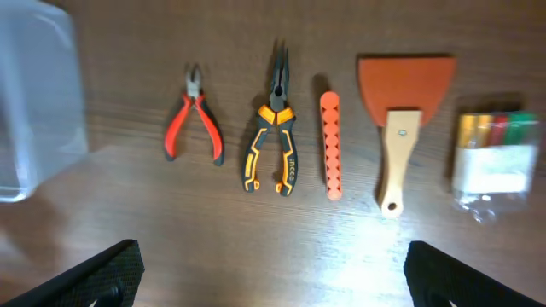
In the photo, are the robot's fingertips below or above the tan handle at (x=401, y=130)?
below
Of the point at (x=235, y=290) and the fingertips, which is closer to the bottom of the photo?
the point at (x=235, y=290)
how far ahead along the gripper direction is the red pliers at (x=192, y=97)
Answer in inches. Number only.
9
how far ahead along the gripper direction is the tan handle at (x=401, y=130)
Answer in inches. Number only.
8
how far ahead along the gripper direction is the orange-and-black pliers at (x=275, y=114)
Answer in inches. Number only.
8
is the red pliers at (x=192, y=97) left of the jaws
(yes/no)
yes
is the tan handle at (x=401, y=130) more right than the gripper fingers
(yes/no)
yes
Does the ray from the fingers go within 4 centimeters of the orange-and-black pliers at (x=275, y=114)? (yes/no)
yes
